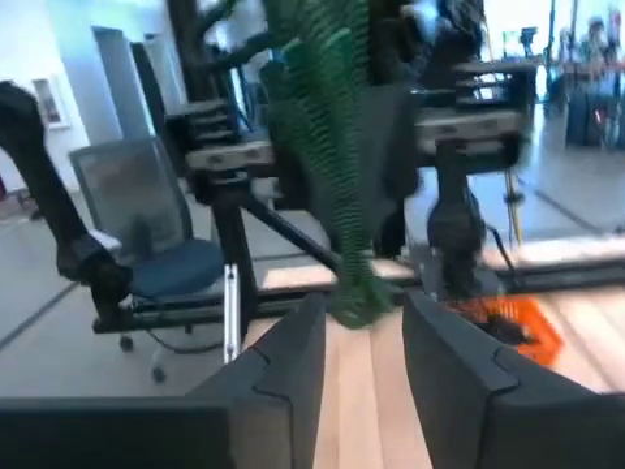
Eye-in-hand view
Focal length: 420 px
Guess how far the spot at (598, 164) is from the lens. Roughly 4113 millimetres.
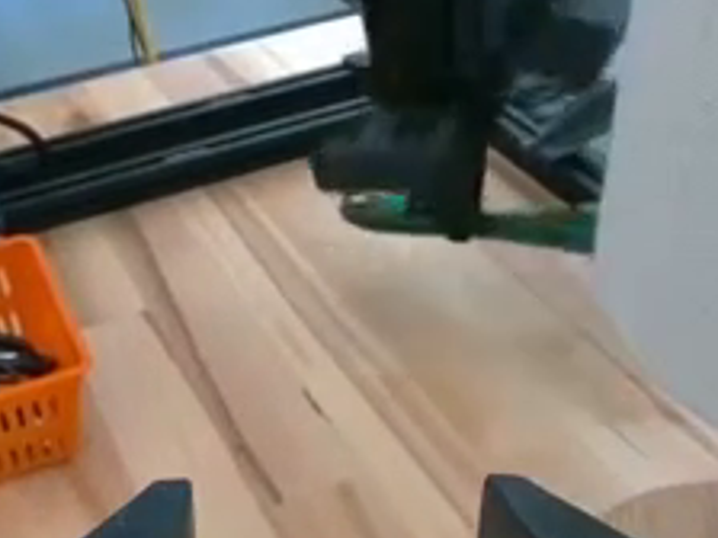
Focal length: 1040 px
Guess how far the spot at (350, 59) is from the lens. Roughly 733 millimetres.
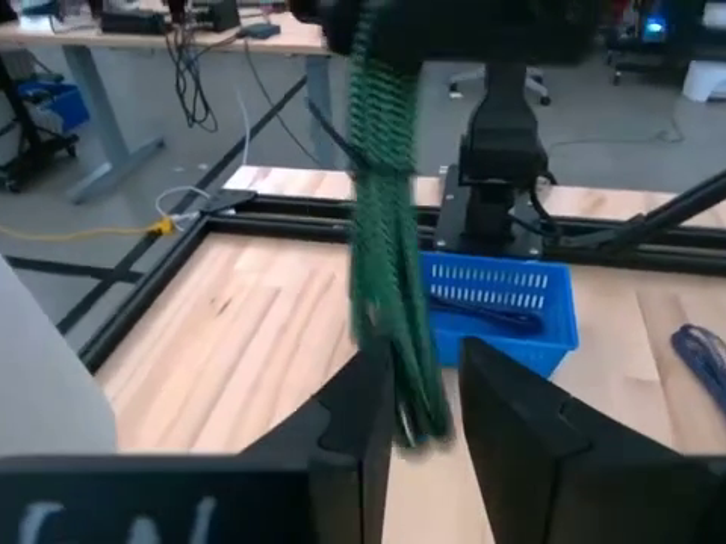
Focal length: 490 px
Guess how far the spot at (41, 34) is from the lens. Roughly 1927 millimetres.
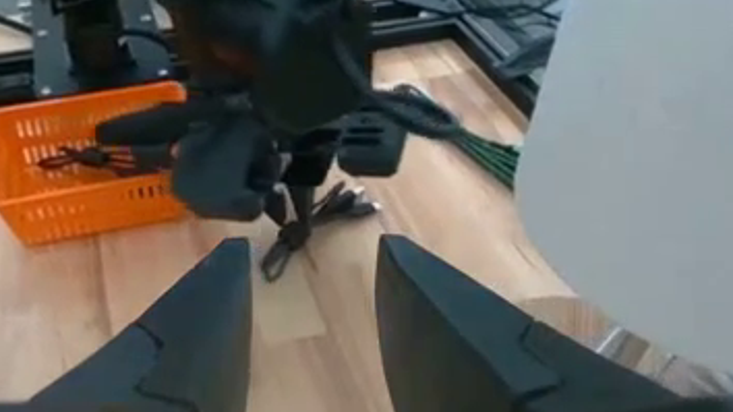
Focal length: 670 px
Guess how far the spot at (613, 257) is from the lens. Roughly 248 millimetres.
